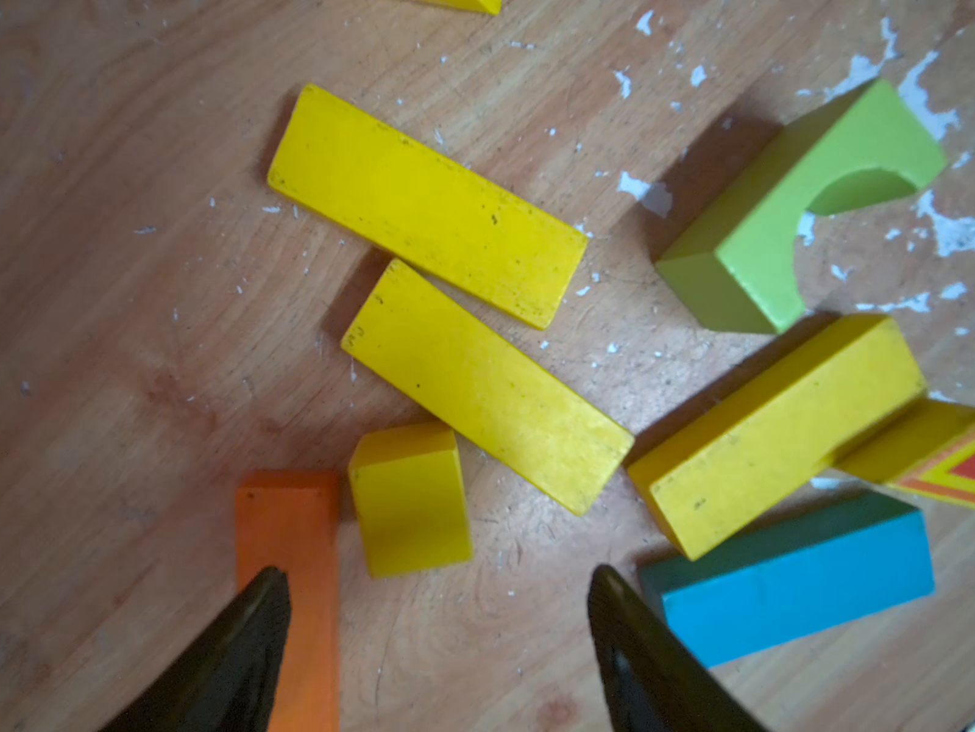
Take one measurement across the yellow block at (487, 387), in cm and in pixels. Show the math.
Actual span ≈ 9.0 cm
Endpoints: (367, 301), (610, 476)
Apparent span = √((610 - 367)² + (476 - 301)²) = 299 px
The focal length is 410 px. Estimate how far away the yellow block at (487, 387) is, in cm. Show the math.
Distance = focal length × actual span / apparent span = 410 × 9.0 / 299 = 12.3 cm
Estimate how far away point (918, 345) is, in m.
0.142
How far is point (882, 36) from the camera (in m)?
0.131
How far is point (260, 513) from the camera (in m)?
0.123
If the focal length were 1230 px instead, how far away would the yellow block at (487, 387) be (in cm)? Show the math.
Distance = focal length × actual span / apparent span = 1230 × 9.0 / 299 = 37.0 cm
